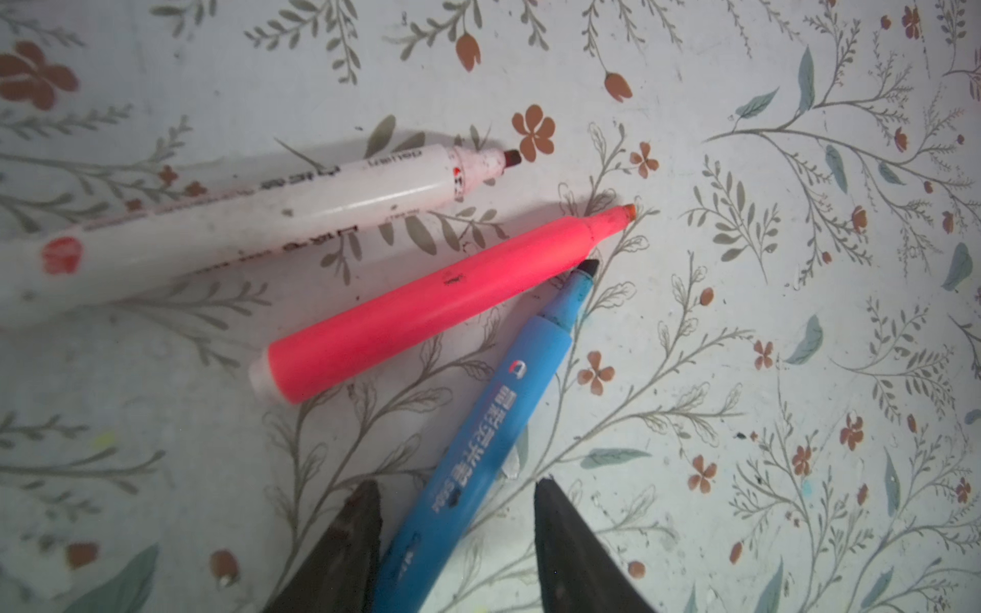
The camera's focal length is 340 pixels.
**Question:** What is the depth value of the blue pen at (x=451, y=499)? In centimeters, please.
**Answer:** Roughly 9.2 cm.

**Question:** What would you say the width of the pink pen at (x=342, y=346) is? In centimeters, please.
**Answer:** I'd put it at 1.4 cm.

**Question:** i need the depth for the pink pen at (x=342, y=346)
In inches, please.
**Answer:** About 3.3 in.

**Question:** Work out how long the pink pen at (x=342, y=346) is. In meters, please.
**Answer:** 0.120 m end to end.

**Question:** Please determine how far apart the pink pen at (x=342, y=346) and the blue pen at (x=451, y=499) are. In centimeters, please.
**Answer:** Just about 4.8 cm.

